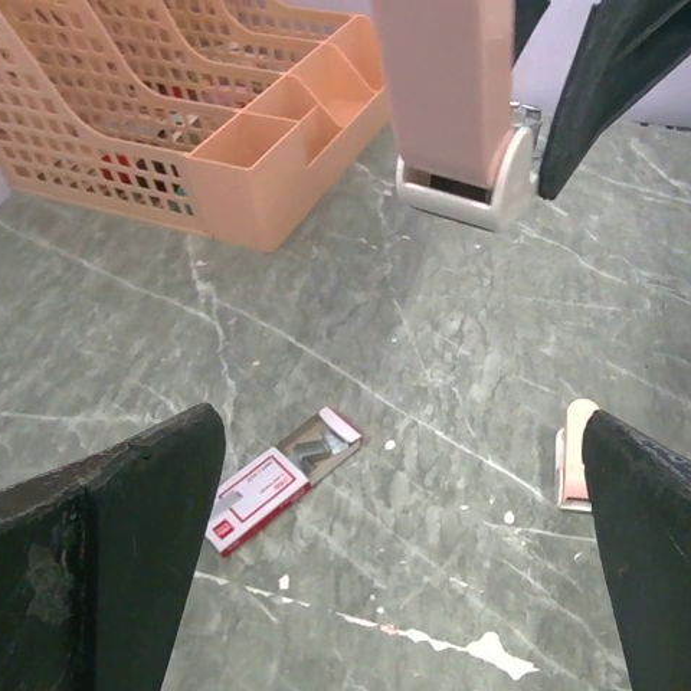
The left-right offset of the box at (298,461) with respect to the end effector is 8 cm to the left.
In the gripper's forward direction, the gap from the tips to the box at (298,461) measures 12 cm.
